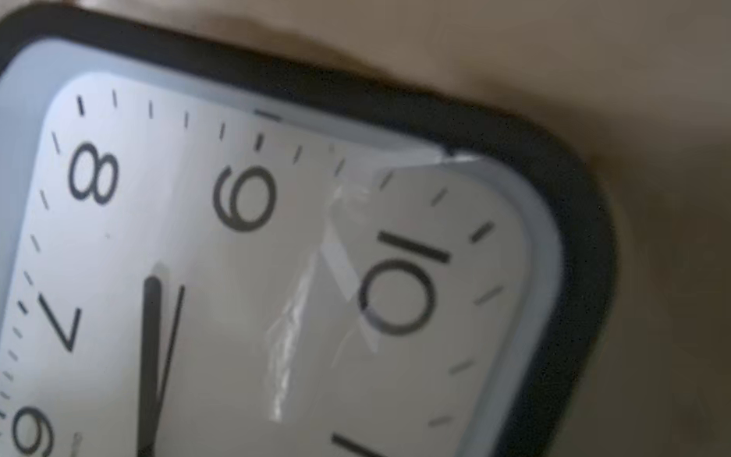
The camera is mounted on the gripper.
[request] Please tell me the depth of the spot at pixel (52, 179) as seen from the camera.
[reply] 102 millimetres
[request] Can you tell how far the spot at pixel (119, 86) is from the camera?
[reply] 102 millimetres
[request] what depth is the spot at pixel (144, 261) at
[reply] 99 millimetres
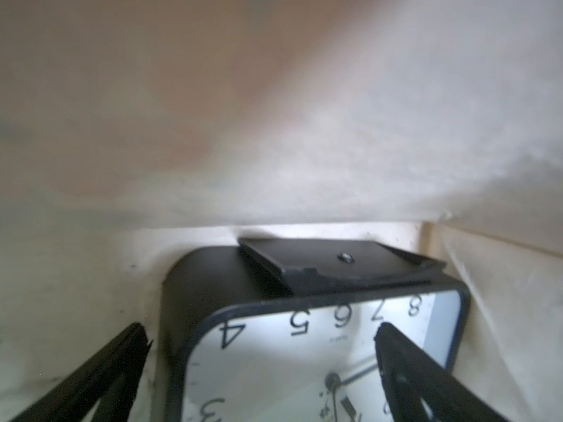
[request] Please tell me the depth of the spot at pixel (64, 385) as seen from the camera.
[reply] 60 millimetres
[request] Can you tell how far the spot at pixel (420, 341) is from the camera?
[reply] 152 millimetres
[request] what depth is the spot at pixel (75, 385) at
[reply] 60 millimetres
